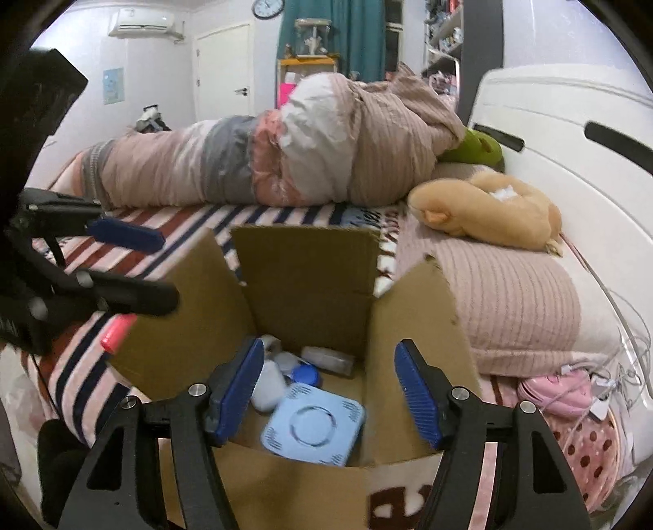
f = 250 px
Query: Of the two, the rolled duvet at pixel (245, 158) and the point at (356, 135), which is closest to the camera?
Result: Closer: the point at (356, 135)
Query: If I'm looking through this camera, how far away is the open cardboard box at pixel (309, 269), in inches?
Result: About 8.6 in from the camera.
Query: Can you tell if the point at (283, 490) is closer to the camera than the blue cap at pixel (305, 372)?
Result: yes
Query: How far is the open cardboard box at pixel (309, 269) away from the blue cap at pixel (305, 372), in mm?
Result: Somewhere around 123 mm.
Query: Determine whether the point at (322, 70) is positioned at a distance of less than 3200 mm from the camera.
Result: yes
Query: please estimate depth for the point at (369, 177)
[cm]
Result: Around 55.4 cm.
